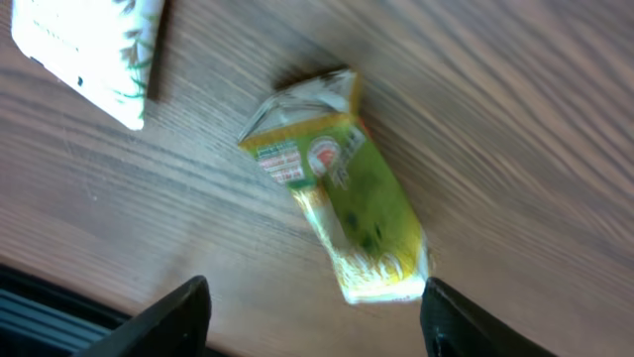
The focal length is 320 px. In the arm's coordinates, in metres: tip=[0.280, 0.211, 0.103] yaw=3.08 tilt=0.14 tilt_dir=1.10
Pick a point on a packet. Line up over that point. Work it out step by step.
Packet: pixel (304, 137)
Going straight down, the gripper lands at: (321, 194)
Offset right in the picture ≈ -0.008 m
Offset up in the picture ≈ 0.025 m
Picture right, in the arm's axes = (cos(yaw), sin(yaw)) = (cos(3.08), sin(3.08)) = (-0.998, 0.062)
Picture up, in the arm's axes = (-sin(yaw), cos(yaw)) = (-0.062, -0.998)
Move = offset right × picture right + offset up × picture up = -0.008 × (-0.998, 0.062) + 0.025 × (-0.062, -0.998) = (0.006, -0.025) m
Goal = tip + move = (0.280, 0.211) + (0.006, -0.025) = (0.286, 0.186) m
Length of the move = √(0.006² + (-0.025)²) = 0.026 m
Lined up to begin with (within 0.02 m)? 0.026 ≥ 0.02, so no
